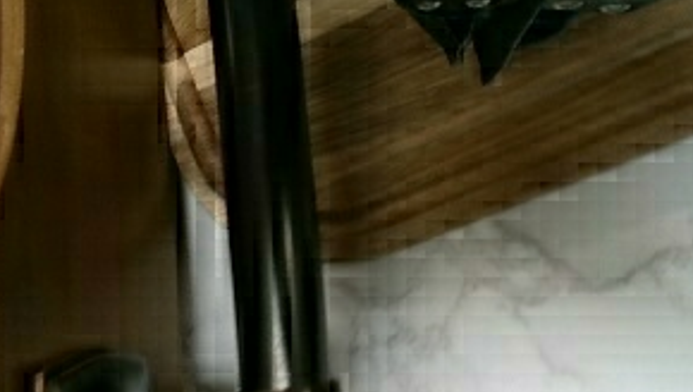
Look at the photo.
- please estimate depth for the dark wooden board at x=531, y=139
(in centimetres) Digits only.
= 22.9
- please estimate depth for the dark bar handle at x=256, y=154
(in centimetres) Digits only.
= 17.1
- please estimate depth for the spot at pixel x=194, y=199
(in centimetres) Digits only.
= 25.5
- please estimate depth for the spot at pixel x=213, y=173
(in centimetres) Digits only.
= 24.5
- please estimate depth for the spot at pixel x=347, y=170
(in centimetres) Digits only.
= 23.8
